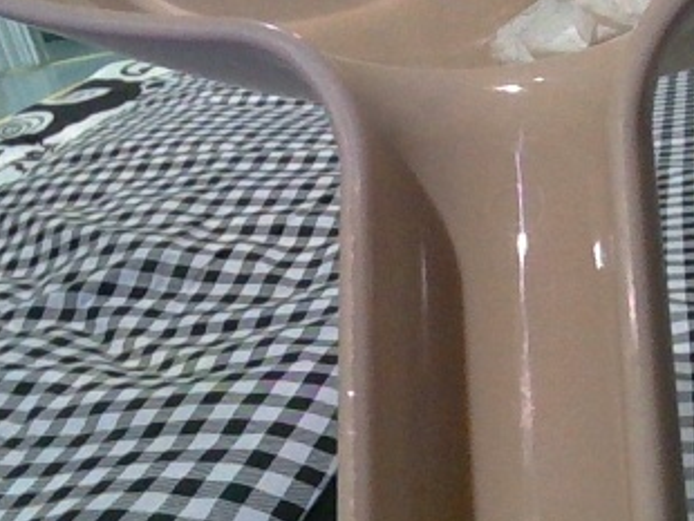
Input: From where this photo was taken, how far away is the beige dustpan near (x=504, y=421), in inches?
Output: 3.4
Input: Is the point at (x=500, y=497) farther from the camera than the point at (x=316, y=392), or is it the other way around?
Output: point at (x=316, y=392)
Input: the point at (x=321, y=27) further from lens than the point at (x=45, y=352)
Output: no
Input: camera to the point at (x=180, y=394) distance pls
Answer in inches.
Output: 17.3
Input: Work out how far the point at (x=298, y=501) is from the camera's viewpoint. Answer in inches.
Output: 13.8
